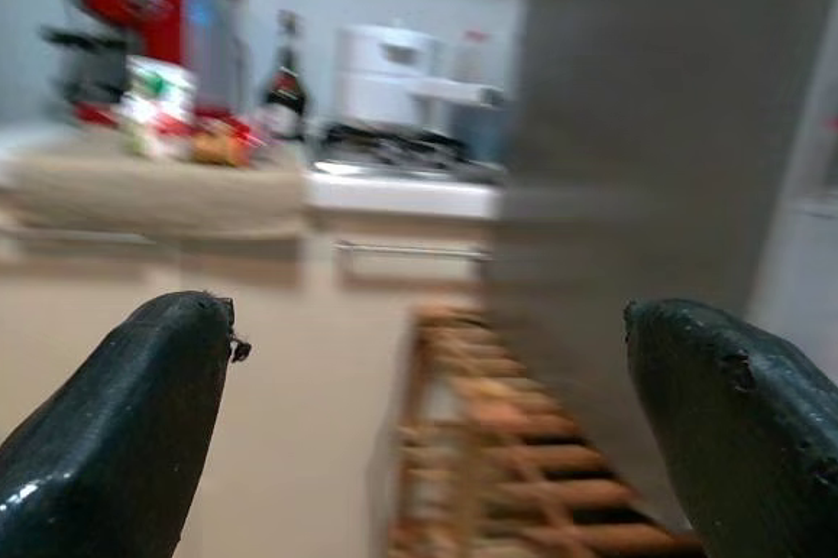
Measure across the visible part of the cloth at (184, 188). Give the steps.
Real size ≈ 30.2 cm
Opposite edges: (12, 174), (305, 199)
Size in pixels = √((305 − 12)² + (199 − 174)²) = 294 px
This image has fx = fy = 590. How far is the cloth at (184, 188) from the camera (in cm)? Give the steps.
Depth = focal length × real size ÷ size in pixels = 590 × 30.2 ÷ 294 = 60.6 cm
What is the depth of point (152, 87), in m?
0.669
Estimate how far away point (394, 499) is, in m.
0.826
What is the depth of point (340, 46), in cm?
98.0
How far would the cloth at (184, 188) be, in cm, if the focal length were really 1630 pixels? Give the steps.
Depth = focal length × real size ÷ size in pixels = 1630 × 30.2 ÷ 294 = 167.4 cm
